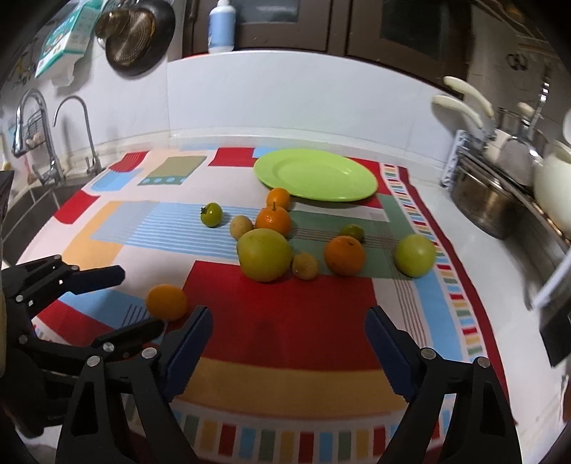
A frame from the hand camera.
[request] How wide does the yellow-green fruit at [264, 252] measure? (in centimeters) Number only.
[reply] 4.6
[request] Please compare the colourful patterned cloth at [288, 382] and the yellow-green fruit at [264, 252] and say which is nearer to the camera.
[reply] colourful patterned cloth
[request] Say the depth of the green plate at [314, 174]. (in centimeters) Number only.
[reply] 38.8
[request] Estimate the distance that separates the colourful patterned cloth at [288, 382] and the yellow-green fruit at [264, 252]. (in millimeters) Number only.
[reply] 107
